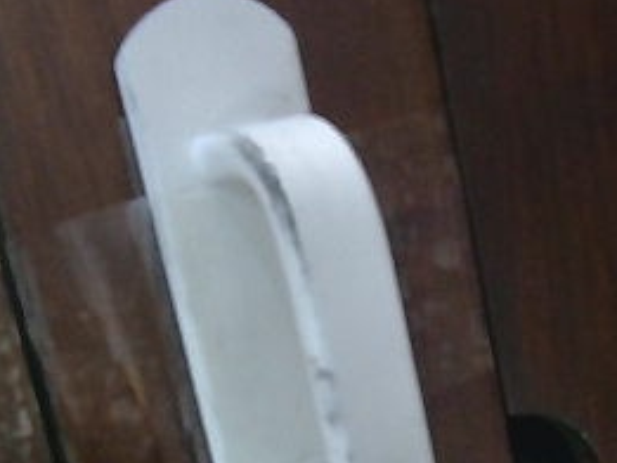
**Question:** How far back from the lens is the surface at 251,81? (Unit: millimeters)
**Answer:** 175 millimeters

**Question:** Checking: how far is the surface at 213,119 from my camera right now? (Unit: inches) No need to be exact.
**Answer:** 7 inches

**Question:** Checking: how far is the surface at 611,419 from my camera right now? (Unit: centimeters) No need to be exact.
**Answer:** 21 centimeters

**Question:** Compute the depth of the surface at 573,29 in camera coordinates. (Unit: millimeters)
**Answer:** 208 millimeters

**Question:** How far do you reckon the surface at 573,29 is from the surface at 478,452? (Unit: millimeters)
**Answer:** 80 millimeters

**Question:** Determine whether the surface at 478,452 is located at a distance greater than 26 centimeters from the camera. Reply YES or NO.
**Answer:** NO

